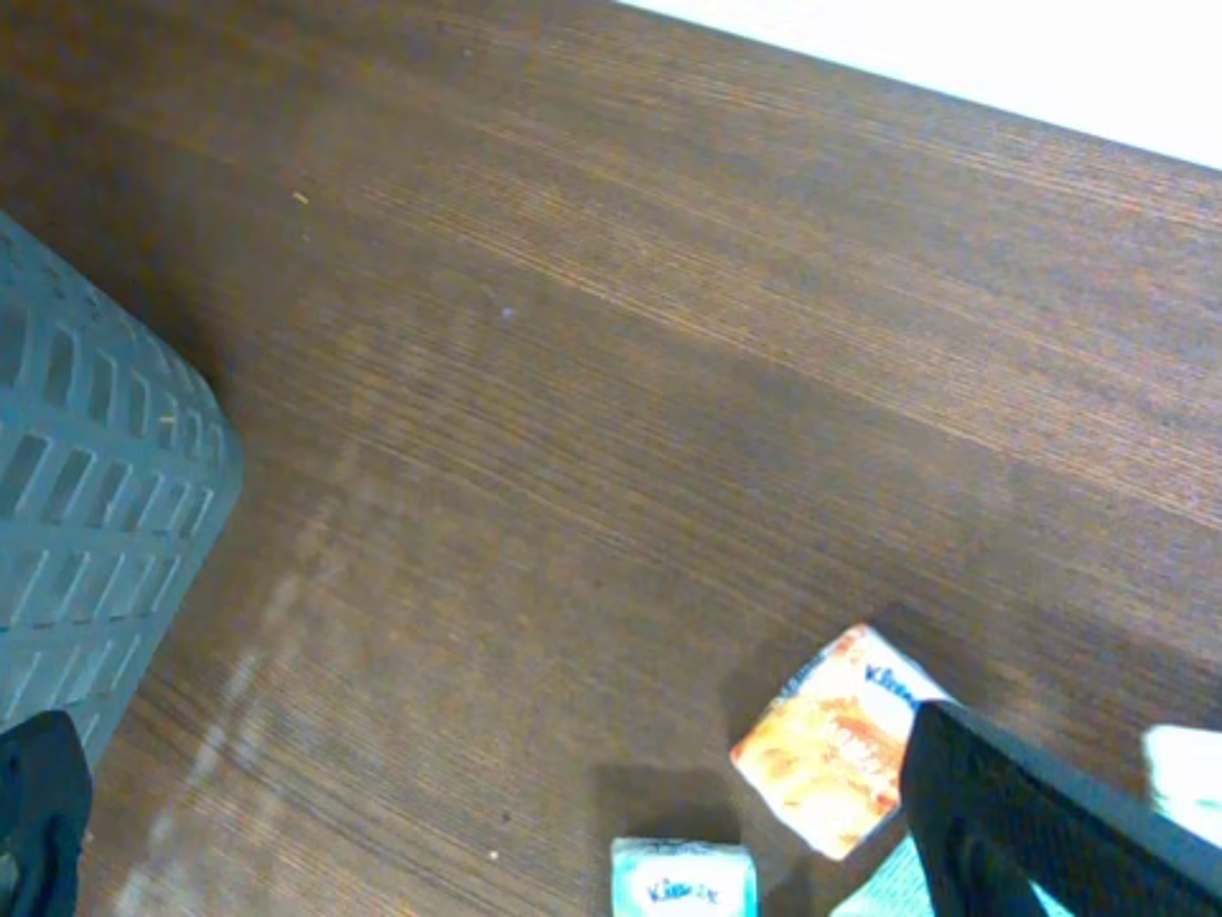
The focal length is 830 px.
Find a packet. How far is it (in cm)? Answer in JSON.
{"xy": [818, 755], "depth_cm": 31.3}
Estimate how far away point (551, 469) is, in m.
0.380
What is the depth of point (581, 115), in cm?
41.1
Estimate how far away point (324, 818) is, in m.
0.366
